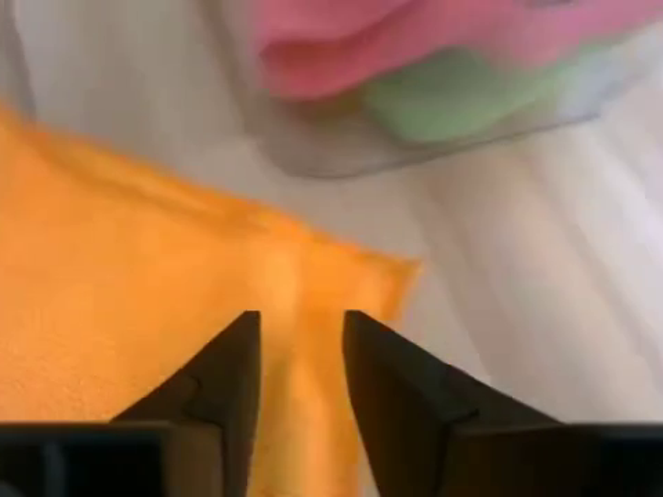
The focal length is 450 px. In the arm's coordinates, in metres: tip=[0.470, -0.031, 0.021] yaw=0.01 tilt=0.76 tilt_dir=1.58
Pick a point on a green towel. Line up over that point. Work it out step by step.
Green towel: pixel (445, 97)
Going straight down, the gripper lands at: (302, 344)
Offset right in the image ≈ 0.049 m
Offset up in the image ≈ 0.079 m
Image right, in the arm's axes = (cos(yaw), sin(yaw)) = (cos(0.01), sin(0.01)) = (1.000, 0.010)
Image up, in the arm's axes = (-sin(yaw), cos(yaw)) = (-0.010, 1.000)
Move = offset right × image right + offset up × image up = 0.049 × (1.000, 0.010) + 0.079 × (-0.010, 1.000) = (0.048, 0.079) m
New position = tip + move = (0.470, -0.031) + (0.048, 0.079) = (0.518, 0.048) m
Length of the move = √(0.048² + 0.079²) = 0.092 m
Lined up to begin with (within 0.02 m)? 0.092 ≥ 0.02, so no
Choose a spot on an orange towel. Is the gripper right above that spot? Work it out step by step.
Orange towel: pixel (46, 269)
Going straight down, the gripper lands at: (302, 344)
Offset right in the image ≈ -0.078 m
Offset up in the image ≈ 0.022 m
Image right, in the arm's axes = (cos(yaw), sin(yaw)) = (cos(0.01), sin(0.01)) = (1.000, 0.010)
Image up, in the arm's axes = (-sin(yaw), cos(yaw)) = (-0.010, 1.000)
Move = offset right × image right + offset up × image up = -0.078 × (1.000, 0.010) + 0.022 × (-0.010, 1.000) = (-0.078, 0.021) m
New position = tip + move = (0.470, -0.031) + (-0.078, 0.021) = (0.392, -0.010) m
Length of the move = √((-0.078)² + 0.021²) = 0.081 m
Lined up (within 0.02 m)? 0.081 ≥ 0.02, so no
